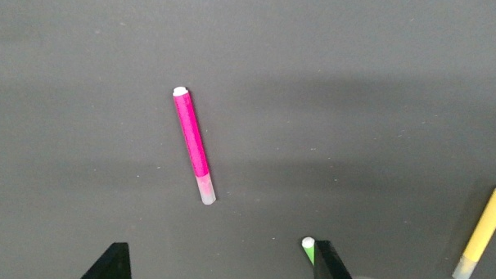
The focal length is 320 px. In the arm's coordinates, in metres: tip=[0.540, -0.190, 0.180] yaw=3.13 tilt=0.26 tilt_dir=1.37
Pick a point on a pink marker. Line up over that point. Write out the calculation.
Pink marker: at (181, 96)
Spot straight below the gripper: (241, 142)
Error right in the picture: about -0.058 m
Error up in the picture: about 0.053 m
Picture right, in the arm's axes = (cos(yaw), sin(yaw)) = (cos(3.13), sin(3.13)) = (-1.000, 0.012)
Picture up, in the arm's axes = (-sin(yaw), cos(yaw)) = (-0.012, -1.000)
Move = error right * picture right + error up * picture up = -0.058 * (-1.000, 0.012) + 0.053 * (-0.012, -1.000) = (0.057, -0.054) m
Target = tip + move = (0.540, -0.190) + (0.057, -0.054) = (0.597, -0.244) m
Length of the move = sqrt(0.057^2 + (-0.054)^2) = 0.079 m
Lined up before moving (within 0.02 m)? 0.079 >= 0.02, so no
